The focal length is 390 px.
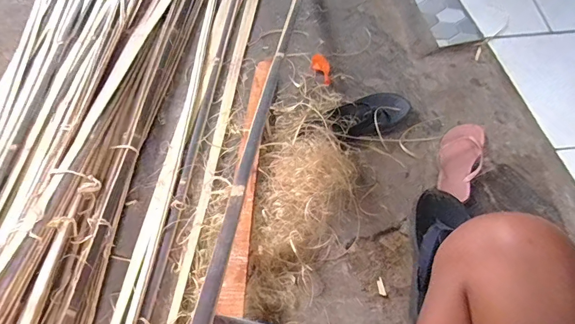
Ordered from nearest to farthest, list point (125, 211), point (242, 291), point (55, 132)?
1. point (242, 291)
2. point (125, 211)
3. point (55, 132)

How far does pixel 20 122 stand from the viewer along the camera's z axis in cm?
100.9

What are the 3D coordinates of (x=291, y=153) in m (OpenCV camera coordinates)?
(0.009, -0.018, 0.875)

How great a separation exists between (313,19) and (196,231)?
32.66 inches

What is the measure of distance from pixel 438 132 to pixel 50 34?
4.052 feet

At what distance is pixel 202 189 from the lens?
86.2 centimetres

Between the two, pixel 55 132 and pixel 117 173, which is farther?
pixel 55 132

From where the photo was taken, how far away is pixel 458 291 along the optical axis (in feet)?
1.29

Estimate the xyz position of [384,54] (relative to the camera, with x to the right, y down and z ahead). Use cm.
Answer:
(29.3, -32.6, 116.8)

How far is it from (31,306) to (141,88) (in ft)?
1.89

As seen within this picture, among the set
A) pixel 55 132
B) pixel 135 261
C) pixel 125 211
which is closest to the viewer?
pixel 135 261

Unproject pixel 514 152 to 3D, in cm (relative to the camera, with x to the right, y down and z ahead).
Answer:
(52.4, -2.2, 89.3)

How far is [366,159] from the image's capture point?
899mm

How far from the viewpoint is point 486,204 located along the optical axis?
815 millimetres

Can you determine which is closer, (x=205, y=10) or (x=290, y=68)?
(x=290, y=68)

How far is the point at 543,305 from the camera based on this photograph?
1.145ft

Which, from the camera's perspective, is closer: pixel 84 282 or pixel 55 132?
pixel 84 282

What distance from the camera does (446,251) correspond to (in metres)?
0.44

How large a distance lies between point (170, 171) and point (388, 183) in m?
0.50

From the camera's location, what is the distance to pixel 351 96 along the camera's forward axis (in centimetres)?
107.1

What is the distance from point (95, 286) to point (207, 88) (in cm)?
58.5

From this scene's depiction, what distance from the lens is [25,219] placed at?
0.72 m

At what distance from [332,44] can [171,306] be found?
878 millimetres
